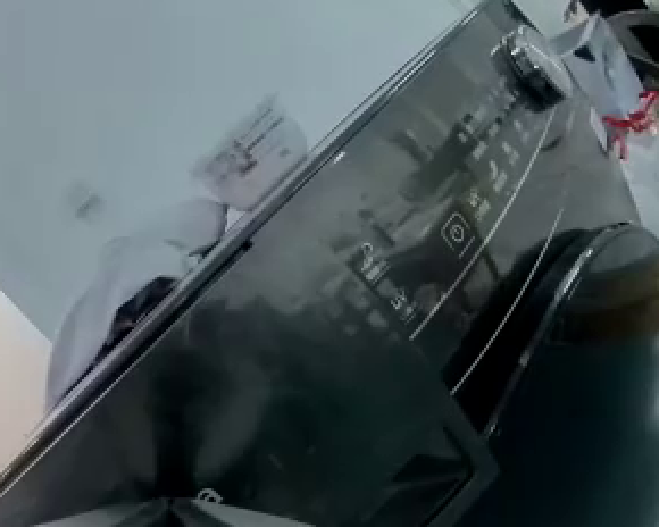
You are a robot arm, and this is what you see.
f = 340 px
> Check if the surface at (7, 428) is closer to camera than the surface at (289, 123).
No
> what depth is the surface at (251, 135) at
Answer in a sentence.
The distance from the camera to the surface at (251, 135) is 43.4 cm.
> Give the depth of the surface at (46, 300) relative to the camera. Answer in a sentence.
Measured from the camera, the surface at (46, 300) is 74.6 cm away.
